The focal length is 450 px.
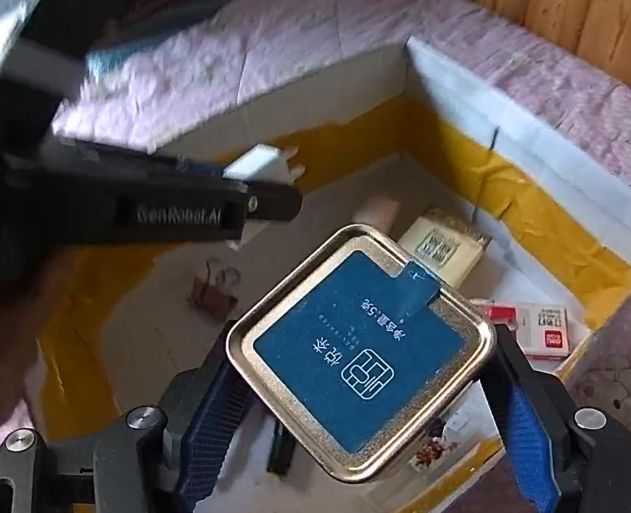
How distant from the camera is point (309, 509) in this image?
24.2 cm

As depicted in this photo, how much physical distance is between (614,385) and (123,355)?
1.128 ft

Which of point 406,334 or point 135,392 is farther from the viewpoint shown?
point 135,392

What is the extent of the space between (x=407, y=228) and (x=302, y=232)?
0.250 ft

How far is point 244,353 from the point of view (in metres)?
0.099

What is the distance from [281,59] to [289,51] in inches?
0.65

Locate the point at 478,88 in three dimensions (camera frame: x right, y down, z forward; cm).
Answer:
(9.7, -10.1, 24.4)

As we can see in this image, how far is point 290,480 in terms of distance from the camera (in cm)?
25.1

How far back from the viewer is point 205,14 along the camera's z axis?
1.762 ft

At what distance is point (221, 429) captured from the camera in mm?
94

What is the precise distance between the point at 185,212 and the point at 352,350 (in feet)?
0.257

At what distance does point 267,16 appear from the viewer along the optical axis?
0.509 m

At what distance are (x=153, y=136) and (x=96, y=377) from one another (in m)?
0.251

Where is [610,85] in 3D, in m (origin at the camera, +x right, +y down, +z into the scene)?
(0.344, -0.197, 0.415)

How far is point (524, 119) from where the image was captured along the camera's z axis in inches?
8.94

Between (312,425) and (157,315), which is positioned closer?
(312,425)

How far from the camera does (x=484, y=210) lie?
304mm

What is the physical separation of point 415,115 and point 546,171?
11.1 centimetres

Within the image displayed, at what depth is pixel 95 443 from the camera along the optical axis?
0.238ft

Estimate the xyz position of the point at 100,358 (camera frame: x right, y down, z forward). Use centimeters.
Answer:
(-15.3, 7.4, 28.7)

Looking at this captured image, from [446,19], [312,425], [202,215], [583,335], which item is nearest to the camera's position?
[312,425]

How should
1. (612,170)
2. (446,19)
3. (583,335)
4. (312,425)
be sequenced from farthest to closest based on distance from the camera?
1. (446,19)
2. (612,170)
3. (583,335)
4. (312,425)

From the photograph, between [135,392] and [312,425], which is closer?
[312,425]
